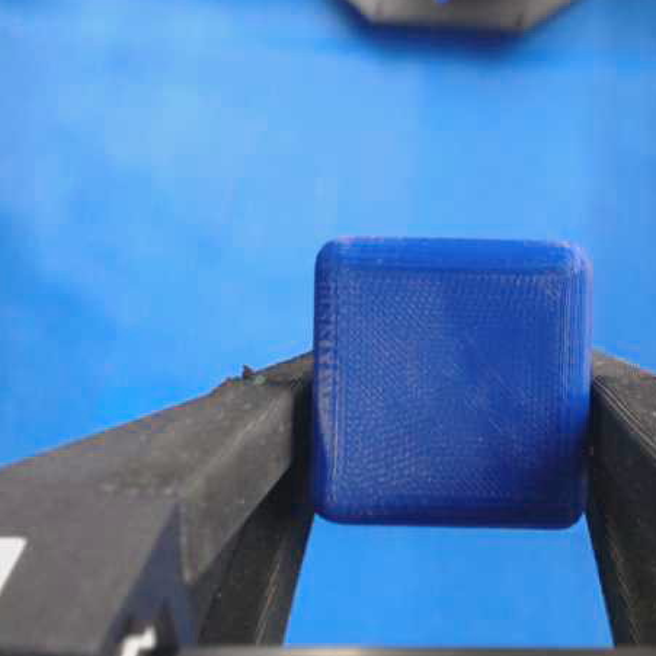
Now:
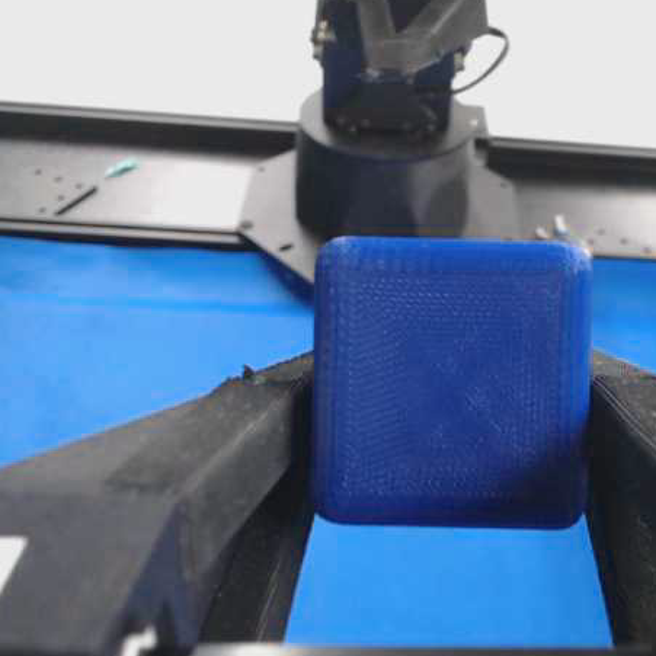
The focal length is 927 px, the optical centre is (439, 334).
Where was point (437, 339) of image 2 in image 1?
moved
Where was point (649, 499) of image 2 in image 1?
on the gripper
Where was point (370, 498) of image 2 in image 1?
moved
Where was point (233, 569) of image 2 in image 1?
on the gripper
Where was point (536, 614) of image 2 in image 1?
hidden
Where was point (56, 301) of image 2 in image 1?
[72, 29]
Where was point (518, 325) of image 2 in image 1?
moved
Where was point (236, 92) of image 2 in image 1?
out of view
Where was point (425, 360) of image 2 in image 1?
moved
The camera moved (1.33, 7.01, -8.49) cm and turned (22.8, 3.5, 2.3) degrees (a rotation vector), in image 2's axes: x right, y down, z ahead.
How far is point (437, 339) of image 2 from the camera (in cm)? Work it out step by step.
Same point in image 1: it moved, so can't triangulate
Depth ≈ 12.7 cm
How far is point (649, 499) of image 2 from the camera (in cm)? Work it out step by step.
Same point in image 1: it moves with the camera, so can't triangulate
Depth ≈ 10.8 cm
